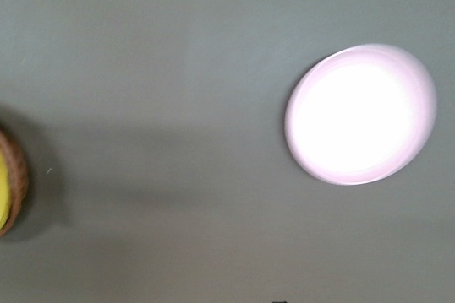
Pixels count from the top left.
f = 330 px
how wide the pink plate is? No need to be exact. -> approx. 22cm
